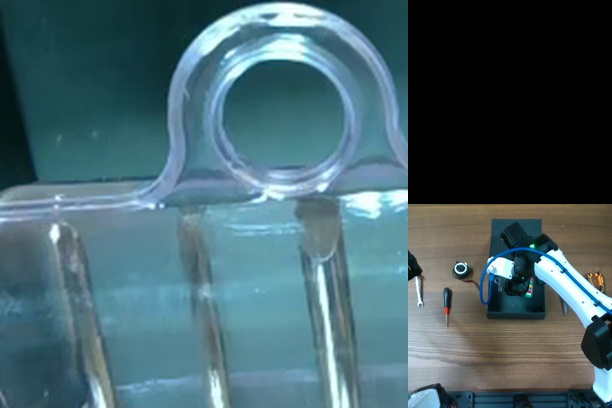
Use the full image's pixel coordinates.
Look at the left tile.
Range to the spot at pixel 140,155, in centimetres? 21.9 centimetres
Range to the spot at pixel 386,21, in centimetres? 19.9 centimetres
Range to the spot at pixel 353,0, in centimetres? 20.0 centimetres
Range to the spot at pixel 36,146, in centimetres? 22.3 centimetres
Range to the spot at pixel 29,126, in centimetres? 22.3 centimetres
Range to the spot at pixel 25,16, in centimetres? 21.5 centimetres
